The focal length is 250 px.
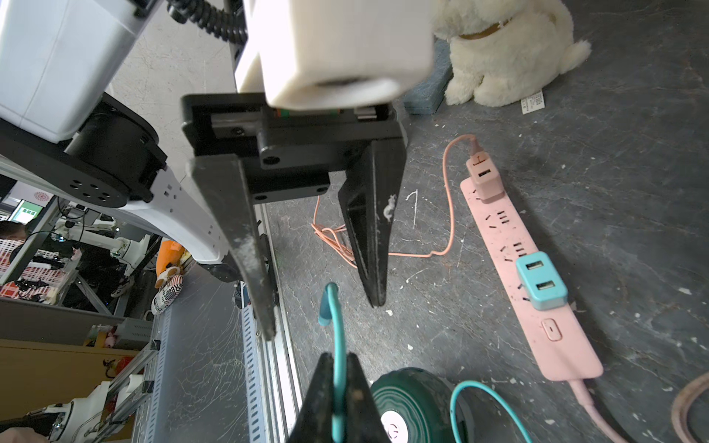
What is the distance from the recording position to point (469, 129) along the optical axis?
1.350ft

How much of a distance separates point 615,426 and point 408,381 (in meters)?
0.175

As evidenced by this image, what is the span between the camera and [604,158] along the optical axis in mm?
289

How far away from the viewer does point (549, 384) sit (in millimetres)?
243

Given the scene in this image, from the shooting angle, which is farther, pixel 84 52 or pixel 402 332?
pixel 402 332

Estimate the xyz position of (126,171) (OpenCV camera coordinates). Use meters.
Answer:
(-0.252, -0.056, 0.291)

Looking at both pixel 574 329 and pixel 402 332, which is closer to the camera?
pixel 574 329

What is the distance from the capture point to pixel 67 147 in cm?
25.2

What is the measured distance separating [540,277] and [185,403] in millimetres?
723

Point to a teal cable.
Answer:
[337, 325]

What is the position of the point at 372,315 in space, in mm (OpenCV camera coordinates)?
(48, 134, 384)

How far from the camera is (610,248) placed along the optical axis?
0.837 ft

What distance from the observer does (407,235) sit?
403 millimetres

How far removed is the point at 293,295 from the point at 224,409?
245 millimetres

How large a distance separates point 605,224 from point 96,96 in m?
0.482

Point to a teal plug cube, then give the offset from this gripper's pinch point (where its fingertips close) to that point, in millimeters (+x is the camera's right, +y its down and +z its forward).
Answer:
[541,285], offset (178, 3, 126)

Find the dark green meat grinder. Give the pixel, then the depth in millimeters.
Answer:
[414, 406], 207 millimeters

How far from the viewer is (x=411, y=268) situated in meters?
0.377

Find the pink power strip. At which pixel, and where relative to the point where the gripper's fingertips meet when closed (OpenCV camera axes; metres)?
[537,318], offset (0.194, 0.039, 0.151)

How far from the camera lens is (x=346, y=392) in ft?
0.237

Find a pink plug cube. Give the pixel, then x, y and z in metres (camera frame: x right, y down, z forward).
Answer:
(484, 179), at (0.166, -0.045, 0.289)

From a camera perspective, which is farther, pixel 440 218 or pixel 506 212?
pixel 440 218
